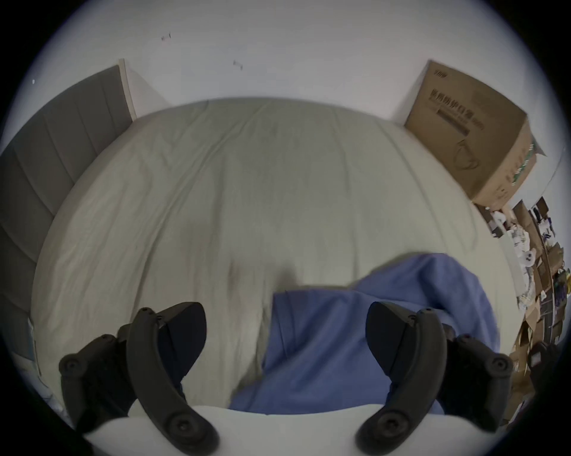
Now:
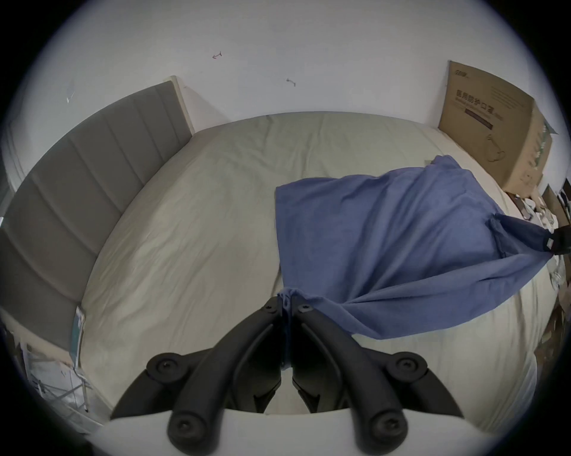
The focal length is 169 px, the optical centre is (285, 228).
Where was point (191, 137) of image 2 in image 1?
[131, 123]
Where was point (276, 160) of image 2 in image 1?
[178, 158]
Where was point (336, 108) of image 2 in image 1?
[286, 94]
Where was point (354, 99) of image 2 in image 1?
[309, 86]
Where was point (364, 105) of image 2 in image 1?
[320, 93]
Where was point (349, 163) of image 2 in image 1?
[261, 160]
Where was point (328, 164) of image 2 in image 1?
[233, 162]
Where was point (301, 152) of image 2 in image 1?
[210, 146]
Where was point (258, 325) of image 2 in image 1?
on the gripper
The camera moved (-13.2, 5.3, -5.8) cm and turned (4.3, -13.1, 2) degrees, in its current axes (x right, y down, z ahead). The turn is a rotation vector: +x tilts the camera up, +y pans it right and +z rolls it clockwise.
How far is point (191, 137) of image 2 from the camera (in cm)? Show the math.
Match in image 1: (131, 123)
Lens distortion: too large to triangulate
Depth by eye ≈ 74.1 cm
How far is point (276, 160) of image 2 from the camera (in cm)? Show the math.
Match in image 1: (178, 158)
Lens distortion: too large to triangulate
Depth by eye ≈ 39.8 cm
